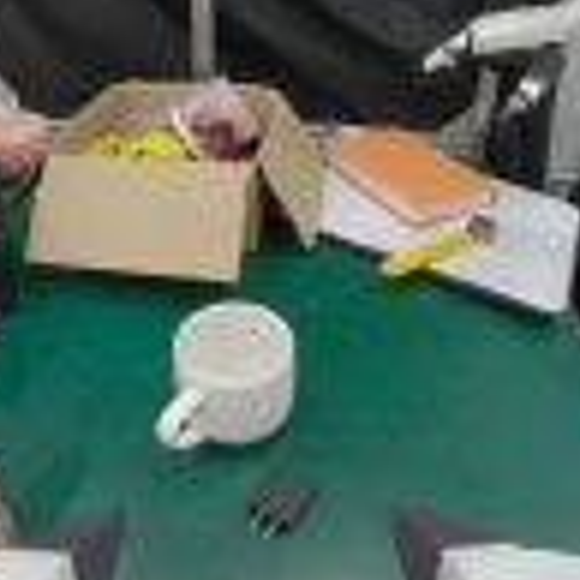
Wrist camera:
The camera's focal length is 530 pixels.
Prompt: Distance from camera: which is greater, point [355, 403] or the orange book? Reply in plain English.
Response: The orange book.

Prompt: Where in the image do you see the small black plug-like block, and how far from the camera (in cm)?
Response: [278, 499], 35.0 cm

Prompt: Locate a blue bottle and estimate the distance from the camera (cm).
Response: There isn't a blue bottle in this view.

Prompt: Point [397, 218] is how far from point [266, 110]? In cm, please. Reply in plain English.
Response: Best guess: 25.2 cm.

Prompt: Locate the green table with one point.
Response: [445, 421]

